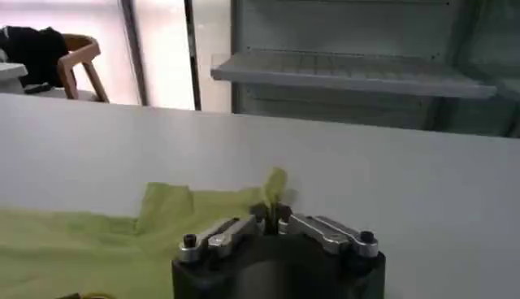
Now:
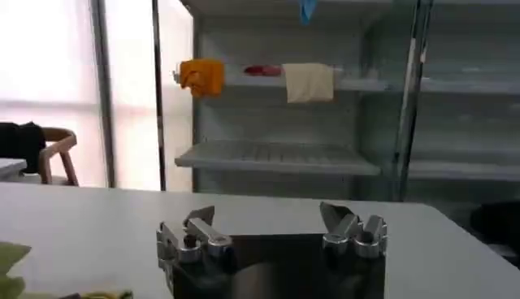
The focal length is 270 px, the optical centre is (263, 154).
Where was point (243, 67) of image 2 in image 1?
out of view
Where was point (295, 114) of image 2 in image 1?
[368, 11]
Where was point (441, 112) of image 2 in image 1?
out of view
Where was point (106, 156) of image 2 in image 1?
[134, 68]
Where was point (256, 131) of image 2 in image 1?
[312, 35]
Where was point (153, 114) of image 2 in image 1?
[182, 16]
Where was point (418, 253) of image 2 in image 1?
out of view
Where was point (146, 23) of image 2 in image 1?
out of view
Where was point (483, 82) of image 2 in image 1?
out of view
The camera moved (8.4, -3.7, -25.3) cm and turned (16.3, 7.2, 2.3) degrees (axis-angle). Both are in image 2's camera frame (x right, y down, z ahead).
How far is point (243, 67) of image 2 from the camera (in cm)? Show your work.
Same point in image 1: out of view, so can't triangulate
Estimated depth ≈ 139.8 cm
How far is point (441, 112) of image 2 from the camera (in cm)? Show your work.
Same point in image 1: out of view, so can't triangulate
Estimated depth ≈ 132.2 cm
